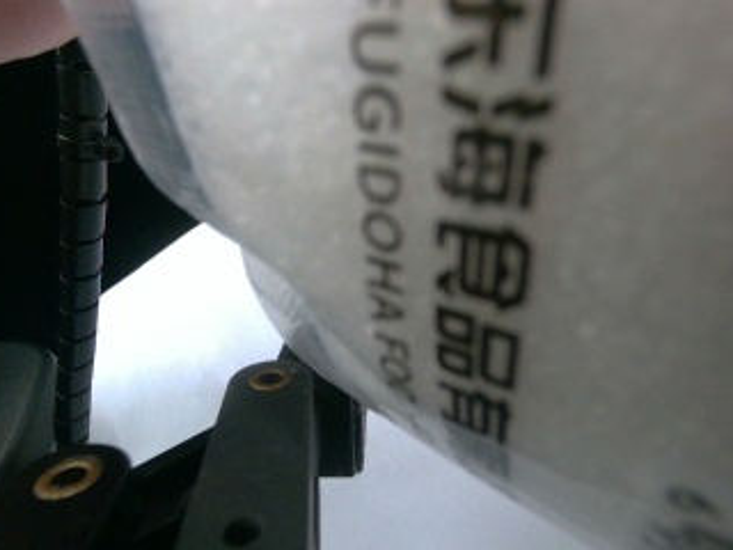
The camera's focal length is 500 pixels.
Q: How far is the spot at pixel [108, 399] from me, looking through this camera?
A: Roughly 293 millimetres.
Q: How far away from the viewer does the spot at pixel [170, 436] sit?
A: About 257 millimetres from the camera.
Q: Estimate, in the real 3D scene, the distance from the spot at pixel [484, 503] to the spot at pixel [108, 399].
A: About 222 millimetres apart.
Q: Estimate the distance from the camera to the spot at pixel [418, 466].
A: That's 197 millimetres.
